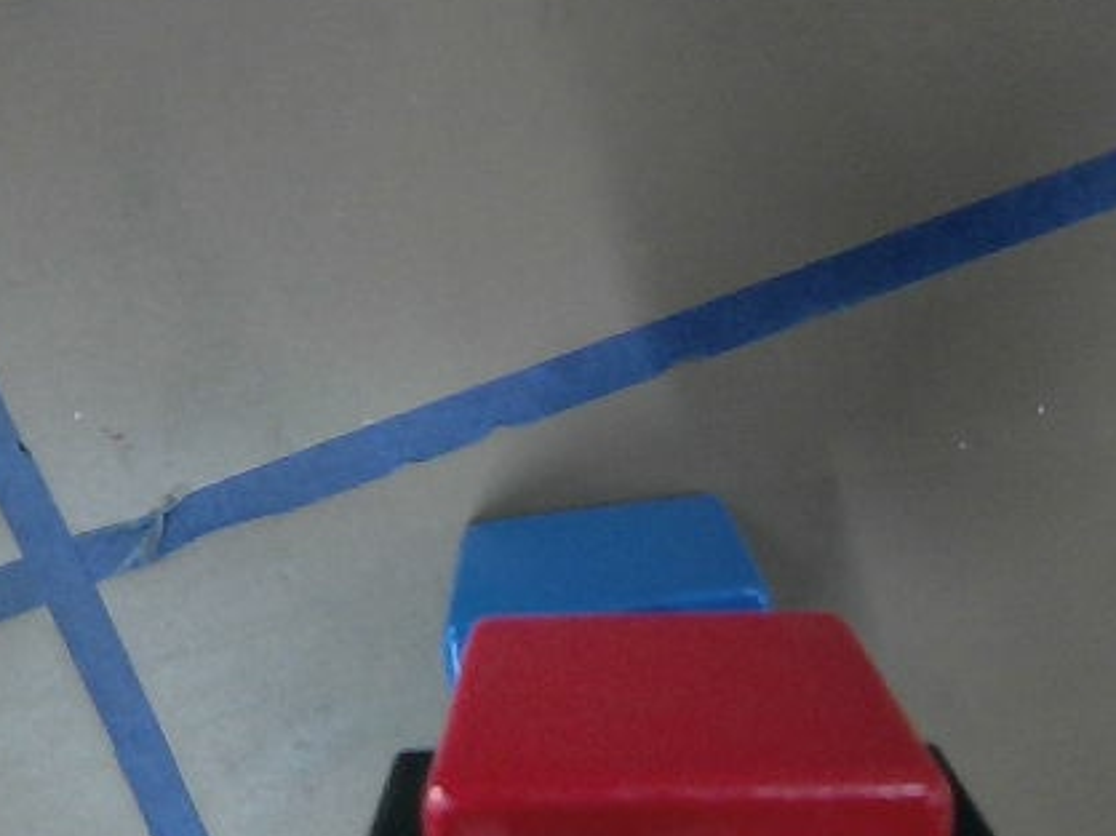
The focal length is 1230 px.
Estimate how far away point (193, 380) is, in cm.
22.6
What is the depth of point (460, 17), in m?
0.215
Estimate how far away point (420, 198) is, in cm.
22.1
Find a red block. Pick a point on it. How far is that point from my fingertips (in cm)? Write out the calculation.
Where the fingertips would meet: at (665, 821), depth ~ 16.0 cm
Red block: at (687, 807), depth ~ 11.7 cm
Forward = object depth - fingertip depth = 11.7 - 16.0 = -4.3 cm
Right of the fingertips ~ -0.1 cm
Down from the fingertips ~ -1.7 cm
Total distance = sqrt(forward**2 + right**2 + down**2) = sqrt((-4.3)**2 + (-0.1)**2 + (-1.7)**2) = 4.6 cm
